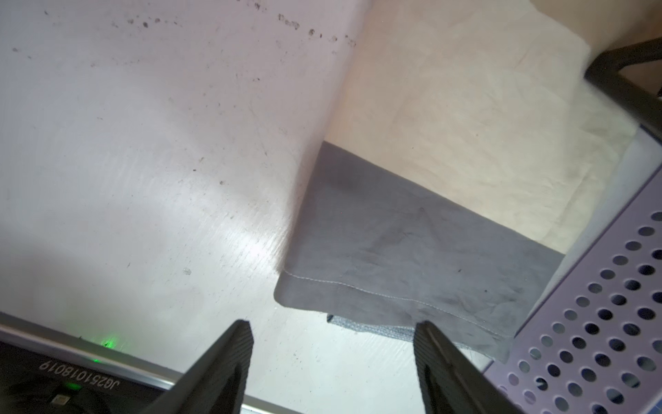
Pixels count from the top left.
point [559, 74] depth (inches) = 6.0
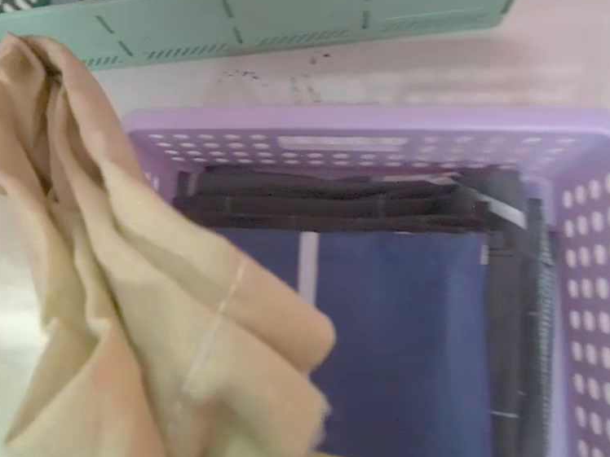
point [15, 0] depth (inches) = 13.3
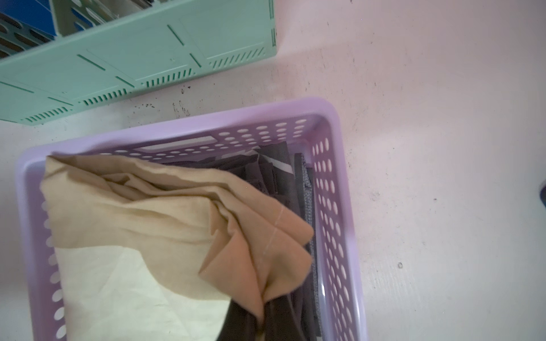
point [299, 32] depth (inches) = 8.5
